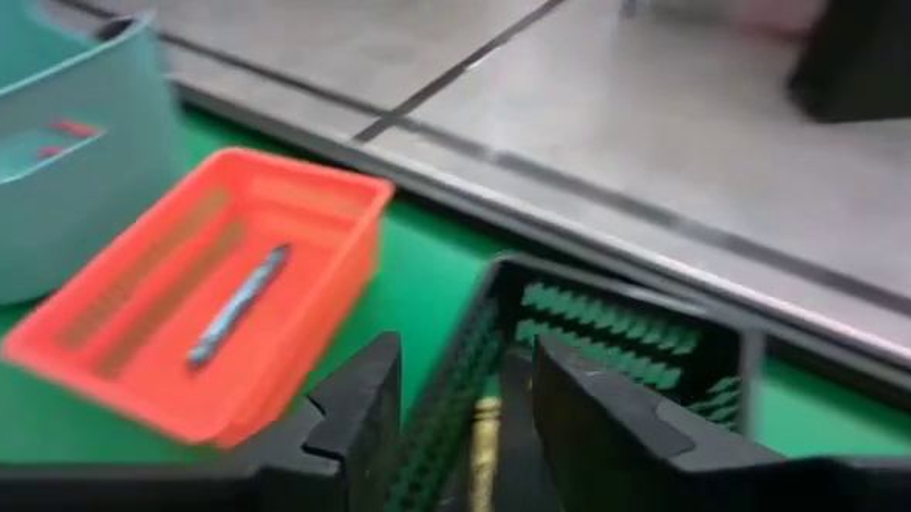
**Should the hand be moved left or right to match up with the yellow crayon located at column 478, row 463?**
It's right for the yellow crayon located at column 478, row 463.

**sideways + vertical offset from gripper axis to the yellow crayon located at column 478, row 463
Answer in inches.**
You'd move 0.4 inches right and 3.8 inches down.

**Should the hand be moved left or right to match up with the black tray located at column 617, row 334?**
It's right for the black tray located at column 617, row 334.

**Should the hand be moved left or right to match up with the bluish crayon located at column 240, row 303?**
It's left for the bluish crayon located at column 240, row 303.

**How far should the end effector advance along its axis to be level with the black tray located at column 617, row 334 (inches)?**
4.3 inches more.

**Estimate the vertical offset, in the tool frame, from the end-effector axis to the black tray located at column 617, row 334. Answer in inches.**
Move the gripper 2.0 inches down.

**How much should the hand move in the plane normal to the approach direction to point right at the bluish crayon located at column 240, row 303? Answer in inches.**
Shift 4.6 inches left and 2.3 inches down.

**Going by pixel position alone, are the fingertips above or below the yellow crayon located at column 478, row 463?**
In the image, the fingertips are above the yellow crayon located at column 478, row 463.

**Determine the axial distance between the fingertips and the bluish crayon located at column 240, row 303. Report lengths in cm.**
16.1 centimetres forward.

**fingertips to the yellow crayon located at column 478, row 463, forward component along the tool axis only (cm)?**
About 7.7 centimetres along the axis.

